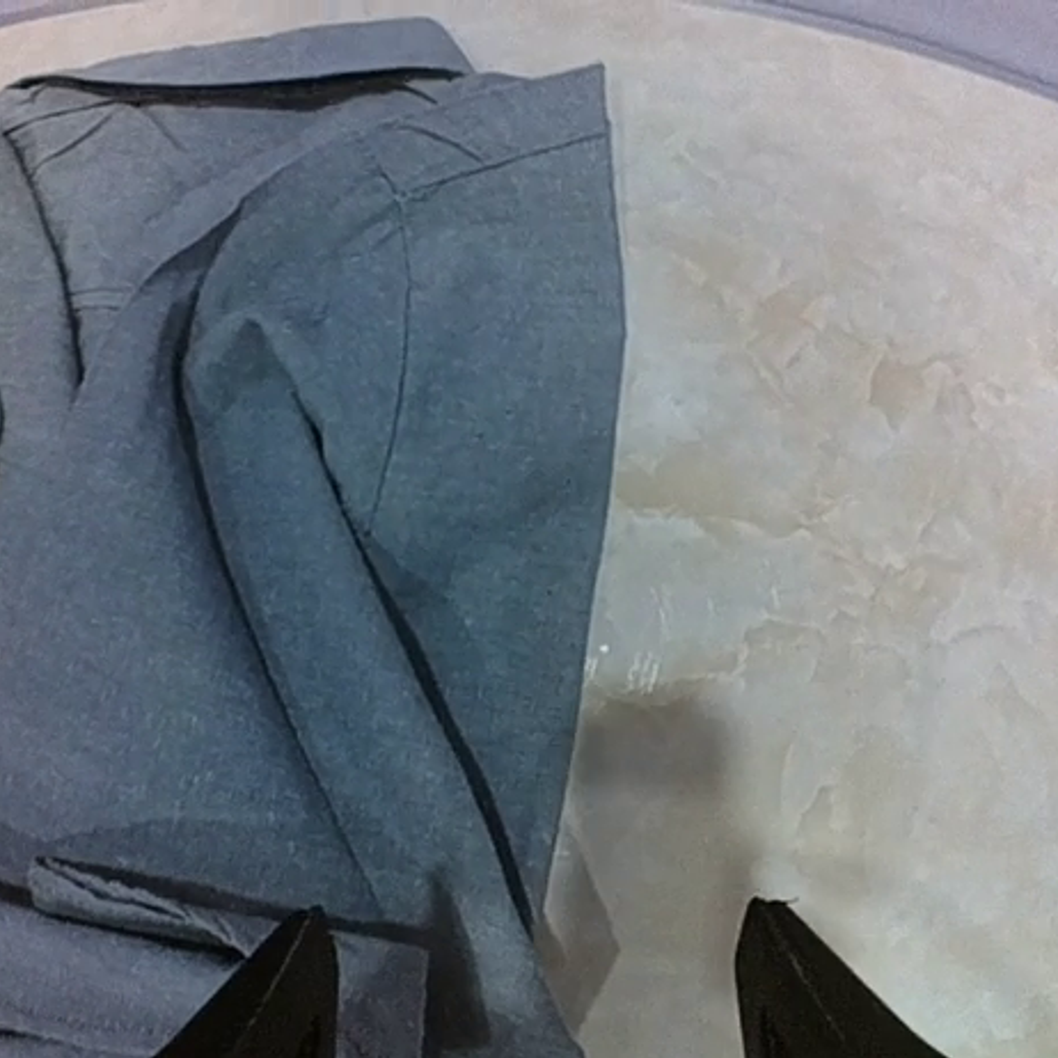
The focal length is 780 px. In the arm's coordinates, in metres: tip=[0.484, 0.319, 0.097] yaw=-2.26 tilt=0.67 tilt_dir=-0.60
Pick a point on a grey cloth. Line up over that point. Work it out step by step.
Grey cloth: pixel (207, 619)
Where the gripper would land: (561, 852)
Error right in the picture ≈ -0.074 m
Error up in the picture ≈ 0.053 m
Picture right, in the arm's axes = (cos(yaw), sin(yaw)) = (cos(-2.26), sin(-2.26)) = (-0.636, -0.772)
Picture up, in the arm's axes = (-sin(yaw), cos(yaw)) = (0.772, -0.636)
Move = error right · picture right + error up · picture up = -0.074 · (-0.636, -0.772) + 0.053 · (0.772, -0.636) = (0.088, 0.023) m
New position = tip + move = (0.484, 0.319) + (0.088, 0.023) = (0.572, 0.342) m
Distance to move = √(0.088² + 0.023²) = 0.091 m
Lined up already (within 0.02 m)? 0.091 ≥ 0.02, so no
